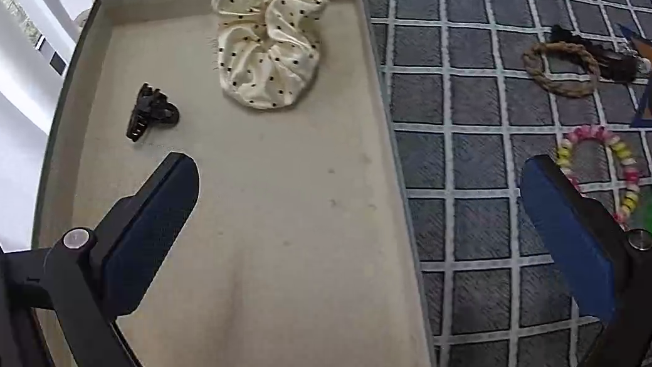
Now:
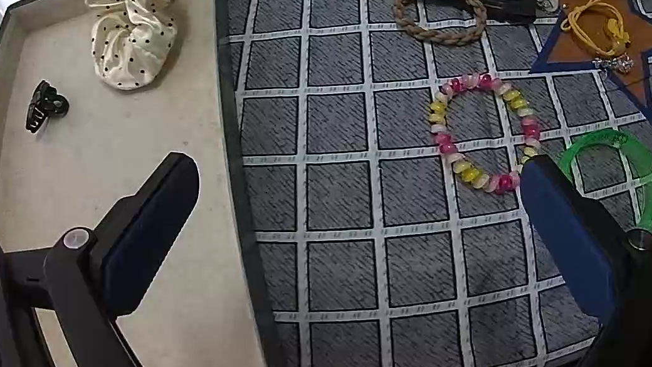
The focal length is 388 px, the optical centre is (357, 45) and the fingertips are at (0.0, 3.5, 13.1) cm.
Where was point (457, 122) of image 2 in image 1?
[577, 166]
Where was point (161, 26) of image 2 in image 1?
[309, 47]
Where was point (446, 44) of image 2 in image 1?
[566, 95]
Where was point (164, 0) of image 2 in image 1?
[312, 20]
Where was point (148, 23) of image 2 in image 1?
[296, 43]
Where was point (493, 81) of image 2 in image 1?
[605, 133]
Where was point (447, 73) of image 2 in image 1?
[568, 122]
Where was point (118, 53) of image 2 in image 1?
[251, 69]
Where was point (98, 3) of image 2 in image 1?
[229, 11]
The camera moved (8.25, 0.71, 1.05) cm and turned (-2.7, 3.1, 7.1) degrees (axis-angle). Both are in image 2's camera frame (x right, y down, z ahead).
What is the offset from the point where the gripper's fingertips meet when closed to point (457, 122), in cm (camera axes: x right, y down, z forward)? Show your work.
Same point in image 1: (577, 166)
Lens distortion: too large to triangulate
Depth by eye ~ 21.5 cm
Right of the camera ~ 5.8 cm
Down from the camera ~ 4.5 cm
From the fingertips = (right, down, depth) - fingertips = (5.8, 4.5, 21.5) - (0.0, 3.5, 13.1) = (5.8, 1.0, 8.4) cm
Is that point where the fingertips would close? no
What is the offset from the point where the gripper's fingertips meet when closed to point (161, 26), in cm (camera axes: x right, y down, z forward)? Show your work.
Same point in image 1: (309, 47)
Lens distortion: too large to triangulate
Depth by eye ~ 22.3 cm
Right of the camera ~ -12.4 cm
Down from the camera ~ -1.2 cm
From the fingertips = (right, down, depth) - fingertips = (-12.4, -1.2, 22.3) - (0.0, 3.5, 13.1) = (-12.4, -4.7, 9.2) cm
Is that point where the fingertips would close? no
